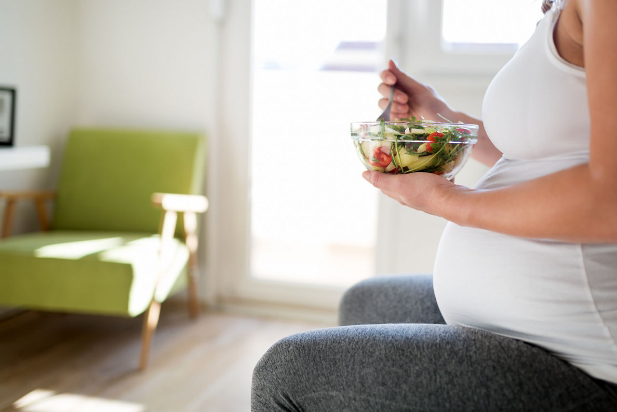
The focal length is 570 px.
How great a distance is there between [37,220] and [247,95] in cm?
116

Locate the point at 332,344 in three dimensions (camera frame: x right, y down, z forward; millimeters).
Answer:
(31, 174, 719)

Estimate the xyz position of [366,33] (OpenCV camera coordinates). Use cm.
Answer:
(25, -75, 246)

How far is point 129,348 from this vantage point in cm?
225

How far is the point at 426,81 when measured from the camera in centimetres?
235

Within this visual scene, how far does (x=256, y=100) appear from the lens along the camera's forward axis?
104 inches

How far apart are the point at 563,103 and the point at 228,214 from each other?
220 cm

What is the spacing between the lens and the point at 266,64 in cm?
262

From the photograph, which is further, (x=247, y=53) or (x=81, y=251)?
(x=247, y=53)

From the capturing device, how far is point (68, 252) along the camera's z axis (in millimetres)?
2018

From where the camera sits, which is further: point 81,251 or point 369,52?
point 369,52

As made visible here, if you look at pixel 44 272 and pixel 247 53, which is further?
pixel 247 53

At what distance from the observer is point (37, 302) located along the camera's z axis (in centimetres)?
199

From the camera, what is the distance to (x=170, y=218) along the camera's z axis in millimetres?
2158

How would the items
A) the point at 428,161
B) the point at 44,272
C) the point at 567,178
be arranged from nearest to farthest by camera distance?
the point at 567,178 < the point at 428,161 < the point at 44,272

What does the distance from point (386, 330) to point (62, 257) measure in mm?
1553

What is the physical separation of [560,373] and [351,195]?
2028mm

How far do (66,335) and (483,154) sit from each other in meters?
1.96

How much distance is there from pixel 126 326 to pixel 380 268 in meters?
1.15

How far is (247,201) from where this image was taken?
2.70 meters

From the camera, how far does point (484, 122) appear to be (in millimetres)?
816

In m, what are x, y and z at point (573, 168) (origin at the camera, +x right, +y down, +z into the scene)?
(0.28, -0.04, 0.61)

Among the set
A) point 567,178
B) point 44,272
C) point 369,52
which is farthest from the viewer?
point 369,52
